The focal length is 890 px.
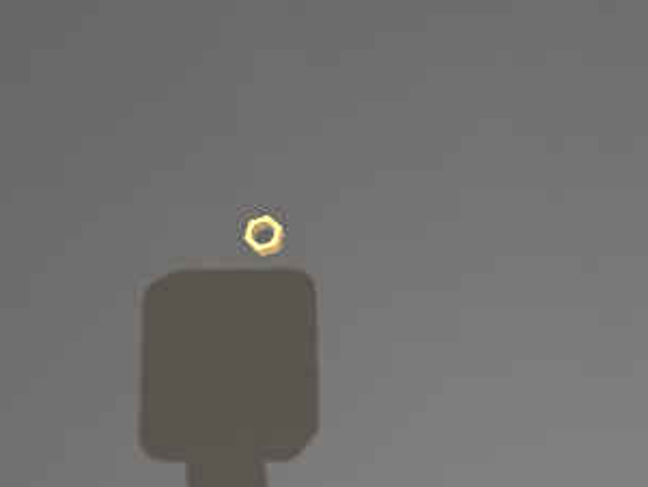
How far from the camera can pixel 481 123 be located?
0.868 ft

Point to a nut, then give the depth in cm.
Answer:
[259,227], 26.0 cm

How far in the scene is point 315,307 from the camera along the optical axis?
251mm

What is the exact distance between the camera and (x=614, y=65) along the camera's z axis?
26.5cm

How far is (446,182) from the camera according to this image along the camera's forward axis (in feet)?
0.851

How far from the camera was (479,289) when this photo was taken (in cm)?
24.6

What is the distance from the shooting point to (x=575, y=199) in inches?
9.90

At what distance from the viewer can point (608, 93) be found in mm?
262
